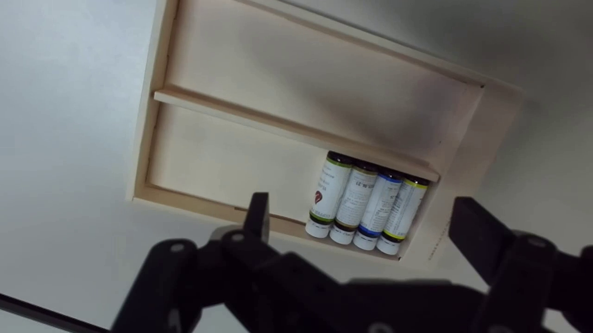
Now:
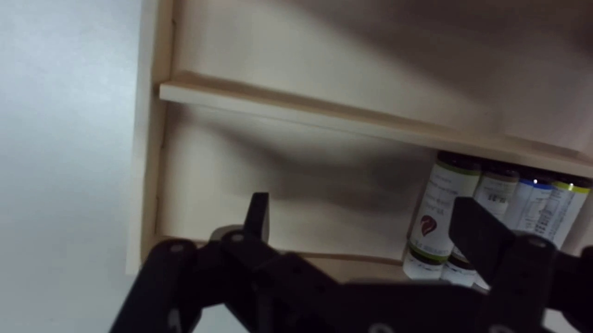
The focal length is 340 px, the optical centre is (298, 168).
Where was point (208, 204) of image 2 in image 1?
[179, 167]
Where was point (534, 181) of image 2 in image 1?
[390, 176]
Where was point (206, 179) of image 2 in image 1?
[180, 151]
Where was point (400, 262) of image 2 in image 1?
[304, 223]
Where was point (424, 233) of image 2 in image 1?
[316, 202]
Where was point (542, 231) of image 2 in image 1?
[396, 211]
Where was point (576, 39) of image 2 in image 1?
[421, 90]
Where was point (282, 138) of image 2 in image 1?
[229, 130]
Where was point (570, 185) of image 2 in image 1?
[415, 182]
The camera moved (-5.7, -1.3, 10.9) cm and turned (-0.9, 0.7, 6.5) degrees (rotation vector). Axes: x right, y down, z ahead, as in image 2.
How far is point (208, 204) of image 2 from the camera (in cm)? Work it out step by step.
In image 1: (179, 167)
Lens distortion: small
Without the rotation = (179, 167) rotated by (0.9, -0.7, -6.5) degrees = (175, 175)
Shift in x = 175 - 208 = -33 px
Pixels from centre = 175 - 298 = -123 px
Depth = (focal length · move right - pixels from centre · move ahead) / shift = (340 · (-5.7) - (-123) · 10.9) / (-33) = (-1938 - (-1340.7)) / (-33) = -597.3 / (-33) = 18.1 cm
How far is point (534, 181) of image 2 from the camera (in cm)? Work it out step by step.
In image 1: (390, 176)
Lens distortion: small
Without the rotation = (390, 176) rotated by (0.9, -0.7, -6.5) degrees = (386, 160)
Shift in x = 386 - 534 = -148 px
Pixels from centre = 386 - 298 = 88 px
Depth = (focal length · move right - pixels from centre · move ahead) / shift = (340 · (-5.7) - 88 · 10.9) / (-148) = (-1938 - 959.2) / (-148) = -2897.2 / (-148) = 19.6 cm
